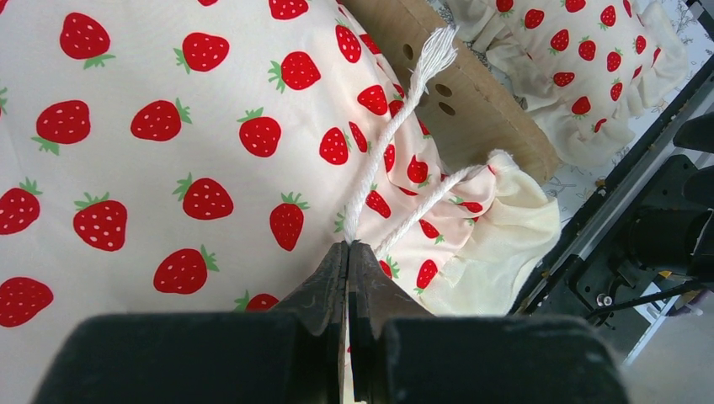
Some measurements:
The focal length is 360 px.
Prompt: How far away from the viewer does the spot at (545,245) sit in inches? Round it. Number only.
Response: 8

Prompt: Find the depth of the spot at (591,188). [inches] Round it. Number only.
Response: 15

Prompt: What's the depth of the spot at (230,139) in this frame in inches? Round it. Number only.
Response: 5

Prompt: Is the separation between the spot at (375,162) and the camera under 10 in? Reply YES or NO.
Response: YES

